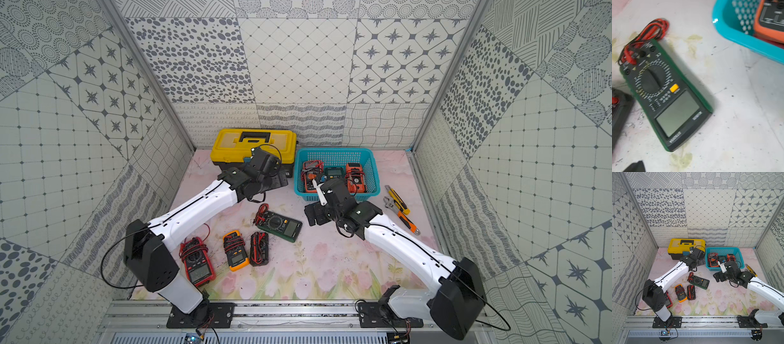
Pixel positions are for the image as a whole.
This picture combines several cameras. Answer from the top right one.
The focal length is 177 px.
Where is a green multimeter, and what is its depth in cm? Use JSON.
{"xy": [666, 93], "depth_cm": 27.9}
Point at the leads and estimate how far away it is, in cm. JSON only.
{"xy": [646, 30], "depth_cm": 33.8}
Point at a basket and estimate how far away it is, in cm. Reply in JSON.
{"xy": [745, 40], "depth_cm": 19.5}
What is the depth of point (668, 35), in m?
0.343
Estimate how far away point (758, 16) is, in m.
0.221
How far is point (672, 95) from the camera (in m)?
0.276
